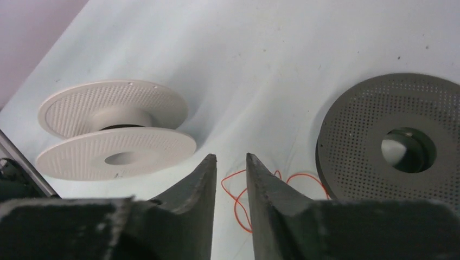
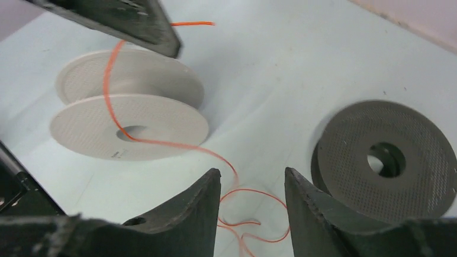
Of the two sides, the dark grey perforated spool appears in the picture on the right.
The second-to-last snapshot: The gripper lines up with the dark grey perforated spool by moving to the right.
